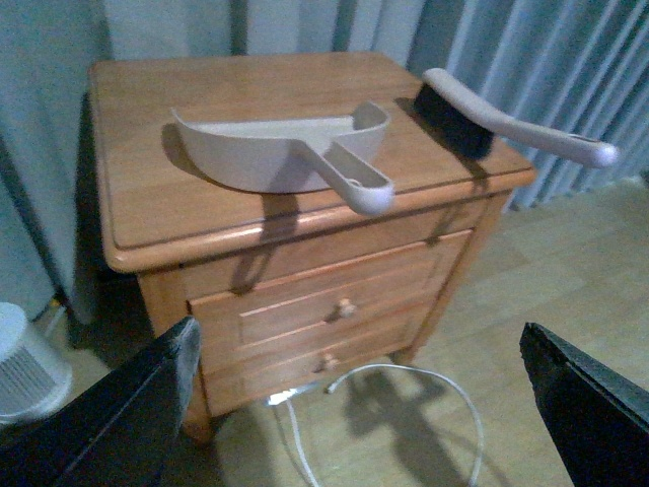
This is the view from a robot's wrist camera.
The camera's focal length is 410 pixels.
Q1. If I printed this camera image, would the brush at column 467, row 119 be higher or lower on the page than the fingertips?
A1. Higher

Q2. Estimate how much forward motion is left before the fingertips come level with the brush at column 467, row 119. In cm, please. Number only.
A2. 41.0

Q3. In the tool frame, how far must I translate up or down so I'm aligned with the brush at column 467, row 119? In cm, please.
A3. down by 3.6

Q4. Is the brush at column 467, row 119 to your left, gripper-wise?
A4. Nope

